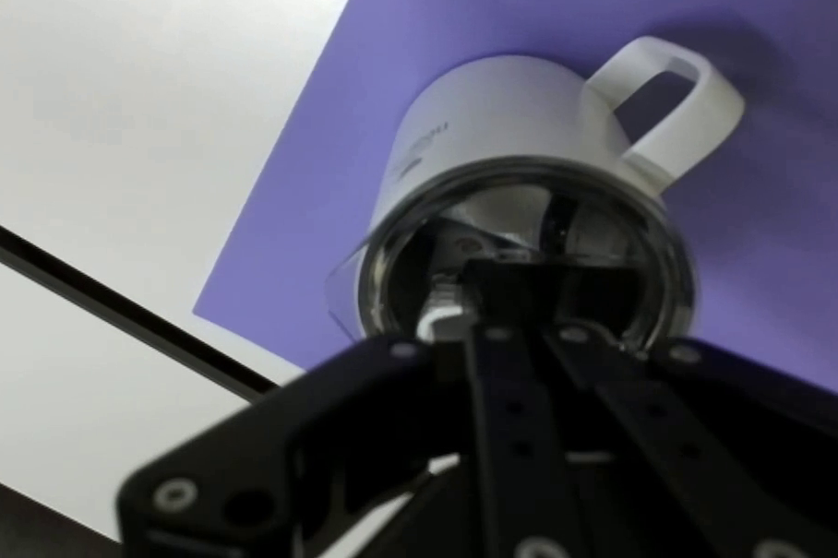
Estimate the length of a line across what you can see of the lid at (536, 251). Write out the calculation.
True span ~ 7.8 cm
Opposite edges: (362, 244), (688, 258)
Span in pixels = sqrt((688 - 362)**2 + (258 - 244)**2) = 326 px
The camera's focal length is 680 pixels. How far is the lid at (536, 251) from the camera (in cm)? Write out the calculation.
Depth = focal length * true span / span in pixels = 680 * 7.8 / 326 = 16.3 cm
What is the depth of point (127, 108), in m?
0.268
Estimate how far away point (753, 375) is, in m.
0.115
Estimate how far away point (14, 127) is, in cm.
27.9
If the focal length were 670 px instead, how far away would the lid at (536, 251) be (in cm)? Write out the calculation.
Depth = focal length * true span / span in pixels = 670 * 7.8 / 326 = 16.0 cm
